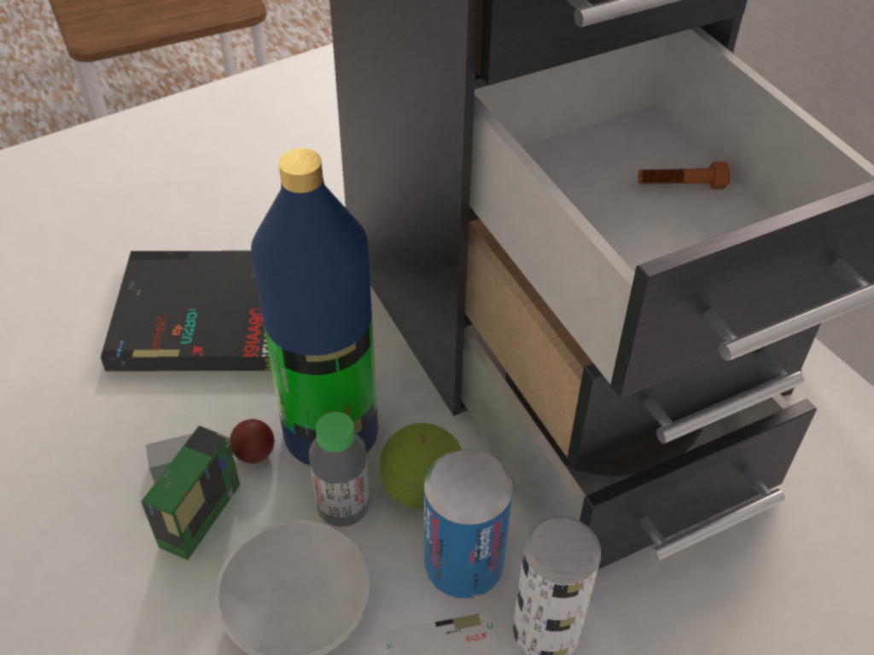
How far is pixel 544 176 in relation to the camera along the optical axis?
644mm

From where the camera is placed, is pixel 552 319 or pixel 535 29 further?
pixel 552 319

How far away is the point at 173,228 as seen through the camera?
1106 mm

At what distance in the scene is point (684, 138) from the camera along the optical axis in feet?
2.678

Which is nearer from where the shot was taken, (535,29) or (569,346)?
(535,29)

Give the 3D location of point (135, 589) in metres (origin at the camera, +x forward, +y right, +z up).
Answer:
(0.809, -0.246, -0.214)

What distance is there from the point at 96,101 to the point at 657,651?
1.847 meters

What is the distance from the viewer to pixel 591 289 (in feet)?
2.045

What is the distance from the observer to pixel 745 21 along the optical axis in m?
1.160

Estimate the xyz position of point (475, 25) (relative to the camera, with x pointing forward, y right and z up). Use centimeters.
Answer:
(63.4, 2.5, 19.3)

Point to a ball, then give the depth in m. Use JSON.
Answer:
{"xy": [252, 441], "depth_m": 0.867}

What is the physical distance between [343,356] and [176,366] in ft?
0.819

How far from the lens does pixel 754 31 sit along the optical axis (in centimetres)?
115.4

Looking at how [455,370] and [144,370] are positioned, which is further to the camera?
[144,370]

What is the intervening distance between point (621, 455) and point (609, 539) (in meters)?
0.119

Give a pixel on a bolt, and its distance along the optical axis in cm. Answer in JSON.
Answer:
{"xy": [689, 176], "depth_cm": 76.3}

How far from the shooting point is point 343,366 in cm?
79.6

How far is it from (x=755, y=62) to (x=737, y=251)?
0.684 metres

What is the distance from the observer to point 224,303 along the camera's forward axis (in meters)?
1.001
